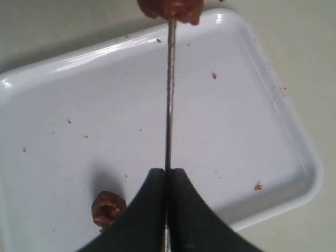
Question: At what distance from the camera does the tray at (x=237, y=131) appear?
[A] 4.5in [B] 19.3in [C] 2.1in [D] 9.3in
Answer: D

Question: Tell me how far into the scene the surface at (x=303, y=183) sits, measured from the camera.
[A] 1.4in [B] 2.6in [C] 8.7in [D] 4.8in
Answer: C

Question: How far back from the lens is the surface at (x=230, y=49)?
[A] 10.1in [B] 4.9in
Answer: A

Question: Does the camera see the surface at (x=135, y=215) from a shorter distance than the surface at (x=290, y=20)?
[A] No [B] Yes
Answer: B

